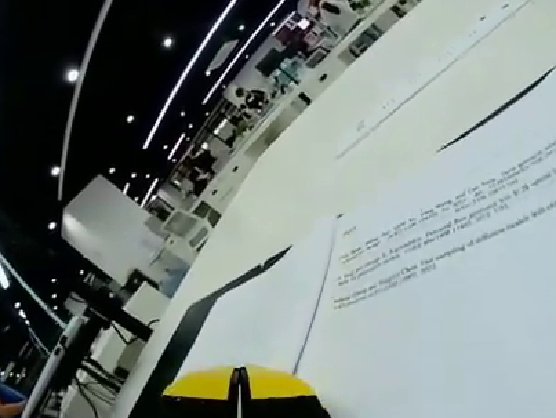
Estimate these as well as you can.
**Question:** Pixel column 169, row 374 — depth?
A) 58.6 centimeters
B) 27.1 centimeters
**Answer:** B)

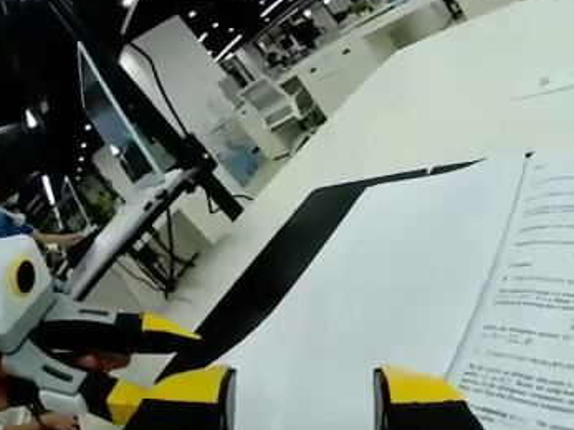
**Question:** Pixel column 533, row 283 — depth?
A) 10.4 centimeters
B) 14.8 centimeters
**Answer:** B)

